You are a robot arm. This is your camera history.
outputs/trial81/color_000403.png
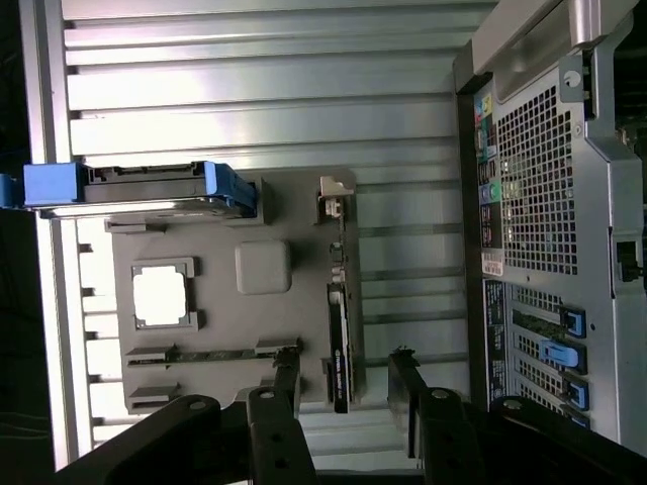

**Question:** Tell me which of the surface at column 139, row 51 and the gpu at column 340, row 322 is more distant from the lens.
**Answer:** surface at column 139, row 51

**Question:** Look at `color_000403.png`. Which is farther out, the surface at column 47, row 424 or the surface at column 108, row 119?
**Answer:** surface at column 47, row 424

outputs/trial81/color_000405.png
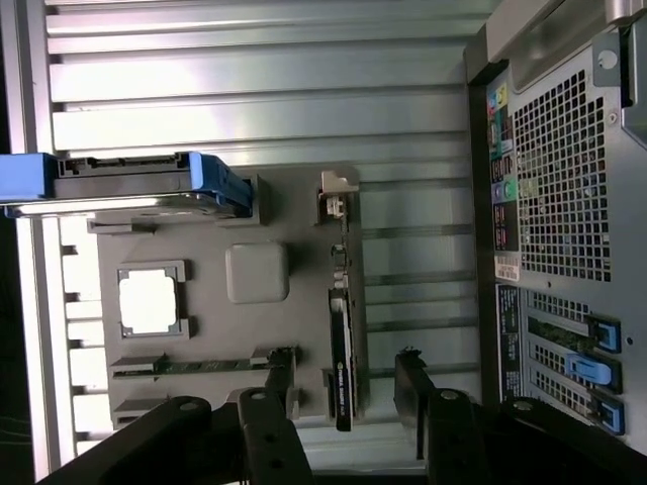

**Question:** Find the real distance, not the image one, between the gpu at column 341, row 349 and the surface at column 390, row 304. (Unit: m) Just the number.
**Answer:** 0.095

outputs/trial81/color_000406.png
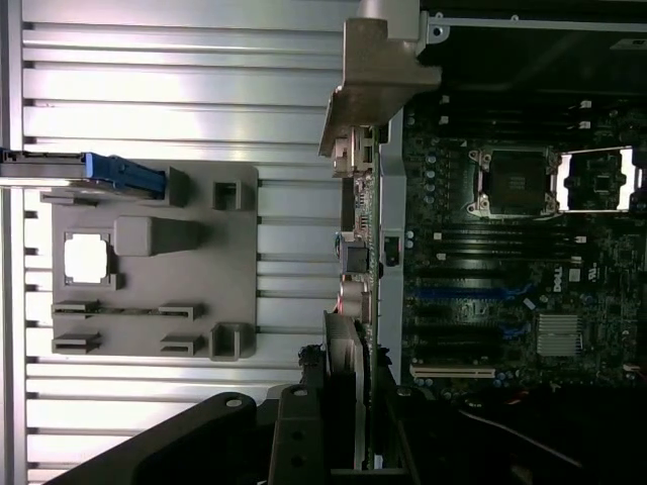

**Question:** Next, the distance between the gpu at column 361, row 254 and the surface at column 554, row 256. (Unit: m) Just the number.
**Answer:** 0.355

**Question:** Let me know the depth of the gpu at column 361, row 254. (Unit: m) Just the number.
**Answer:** 0.144

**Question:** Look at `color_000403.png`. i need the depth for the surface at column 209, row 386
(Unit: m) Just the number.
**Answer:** 0.355

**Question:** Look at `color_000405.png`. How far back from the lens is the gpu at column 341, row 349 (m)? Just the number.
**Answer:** 0.257

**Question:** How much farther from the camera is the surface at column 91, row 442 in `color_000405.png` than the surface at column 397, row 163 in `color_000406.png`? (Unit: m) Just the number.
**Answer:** 0.068

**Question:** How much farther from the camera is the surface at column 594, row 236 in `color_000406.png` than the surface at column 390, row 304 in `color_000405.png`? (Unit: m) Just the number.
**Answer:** 0.077

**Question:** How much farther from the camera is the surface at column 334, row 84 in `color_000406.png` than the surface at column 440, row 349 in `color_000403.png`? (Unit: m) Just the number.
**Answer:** 0.058

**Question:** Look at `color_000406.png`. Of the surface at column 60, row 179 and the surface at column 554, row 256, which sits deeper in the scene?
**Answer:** surface at column 554, row 256

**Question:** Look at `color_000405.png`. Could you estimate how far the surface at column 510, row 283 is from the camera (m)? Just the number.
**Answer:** 0.300

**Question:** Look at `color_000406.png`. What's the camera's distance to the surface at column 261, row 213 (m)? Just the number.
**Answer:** 0.431

